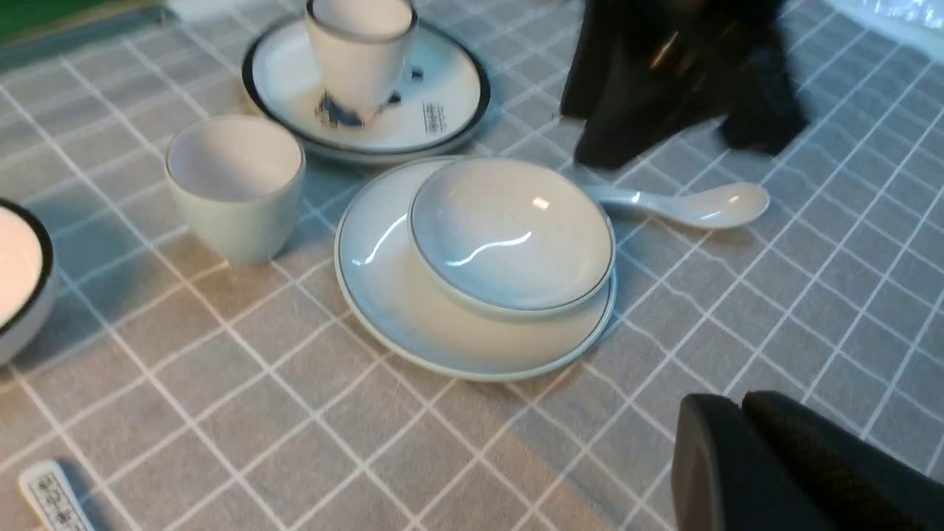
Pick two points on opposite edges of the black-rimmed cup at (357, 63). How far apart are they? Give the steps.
Actual size ≈ 6.1 cm
Edge pixels: (316, 63), (405, 63)
Size in the image = 405 - 316 = 89 px
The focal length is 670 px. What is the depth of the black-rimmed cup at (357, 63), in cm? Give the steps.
Distance = focal length · actual size / size in the image = 670 · 6.1 / 89 = 45.9 cm
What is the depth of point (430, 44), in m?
0.579
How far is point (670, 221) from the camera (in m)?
0.507
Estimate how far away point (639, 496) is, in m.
0.364
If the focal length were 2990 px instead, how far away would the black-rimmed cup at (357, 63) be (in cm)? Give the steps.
Distance = focal length · actual size / size in the image = 2990 · 6.1 / 89 = 204.9 cm
